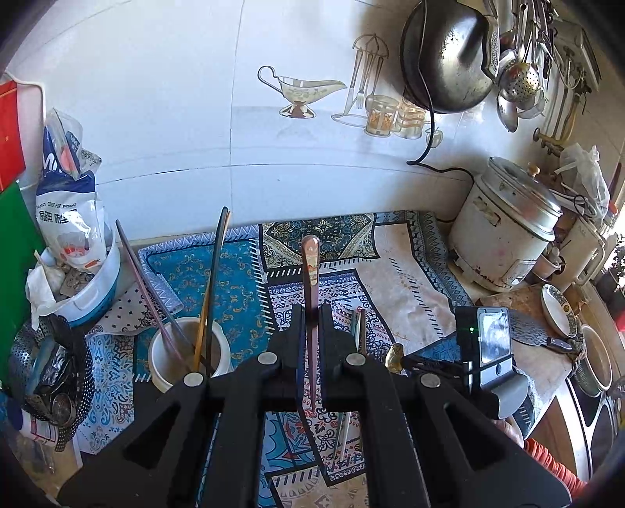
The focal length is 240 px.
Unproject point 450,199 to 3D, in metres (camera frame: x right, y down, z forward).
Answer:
(0.353, -0.133, 0.535)

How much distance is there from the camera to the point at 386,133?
374 millimetres

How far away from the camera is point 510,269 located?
0.39 meters

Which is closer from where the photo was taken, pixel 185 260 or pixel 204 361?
pixel 204 361

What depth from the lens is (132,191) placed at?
0.993ft

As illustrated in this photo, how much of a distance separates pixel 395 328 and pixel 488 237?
286 millimetres

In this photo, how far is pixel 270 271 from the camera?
1.385 ft

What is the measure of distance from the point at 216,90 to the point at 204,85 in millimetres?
20

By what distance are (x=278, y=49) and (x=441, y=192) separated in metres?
0.47

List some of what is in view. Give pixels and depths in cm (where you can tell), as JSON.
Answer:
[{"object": "white cup", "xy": [190, 357], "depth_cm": 22.6}, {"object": "brown chopstick", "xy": [310, 297]}]

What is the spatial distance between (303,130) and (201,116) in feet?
0.51

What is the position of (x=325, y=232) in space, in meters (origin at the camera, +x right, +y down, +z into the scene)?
(0.024, -0.038, 0.471)

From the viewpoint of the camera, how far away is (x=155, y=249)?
357mm

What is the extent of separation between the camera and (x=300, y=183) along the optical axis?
40.1 cm

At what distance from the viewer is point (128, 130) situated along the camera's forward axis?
0.779ft

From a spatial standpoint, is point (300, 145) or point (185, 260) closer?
point (300, 145)

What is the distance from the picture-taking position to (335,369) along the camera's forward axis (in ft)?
0.23
